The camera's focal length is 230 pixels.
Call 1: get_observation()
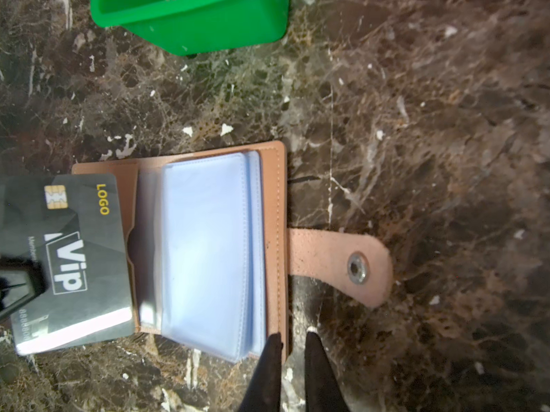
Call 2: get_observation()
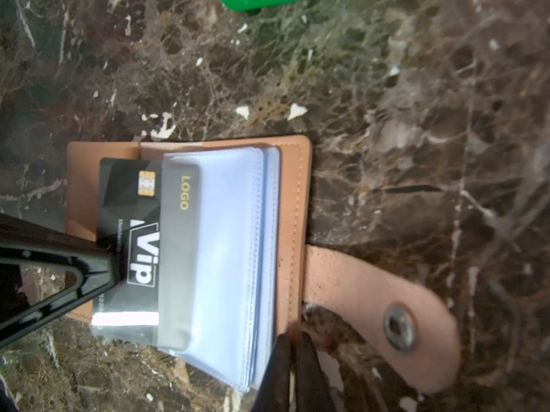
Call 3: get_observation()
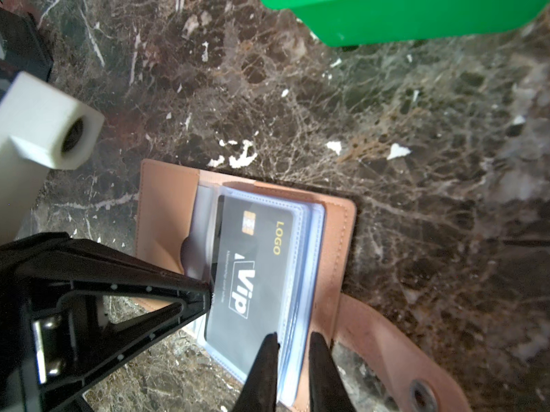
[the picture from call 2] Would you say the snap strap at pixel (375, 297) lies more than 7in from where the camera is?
No.
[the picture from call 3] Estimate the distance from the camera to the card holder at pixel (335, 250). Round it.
About 4in.
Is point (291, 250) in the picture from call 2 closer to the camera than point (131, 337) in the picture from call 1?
Yes.
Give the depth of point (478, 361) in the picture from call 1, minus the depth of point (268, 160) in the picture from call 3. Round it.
-2in.
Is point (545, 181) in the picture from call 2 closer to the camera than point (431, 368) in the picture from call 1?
Yes.
